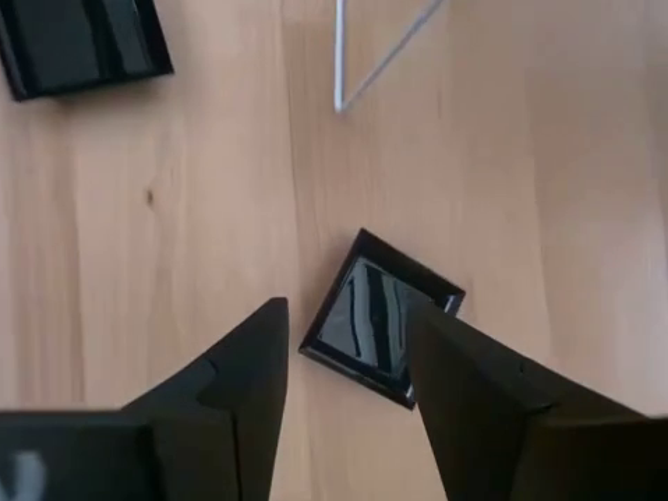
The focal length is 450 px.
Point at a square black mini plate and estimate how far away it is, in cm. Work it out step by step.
Position in the image: (356, 342)
Edges: (355, 380), (416, 261)
Apparent size = √((416 − 355)² + (380 − 261)²) = 134 px
Actual size ≈ 6.3 cm
Distance from the camera = focal length × actual size ÷ apparent size = 450 × 6.3 ÷ 134 = 21.2 cm
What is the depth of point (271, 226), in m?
0.214
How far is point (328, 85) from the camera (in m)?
0.231
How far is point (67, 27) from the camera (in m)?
0.192
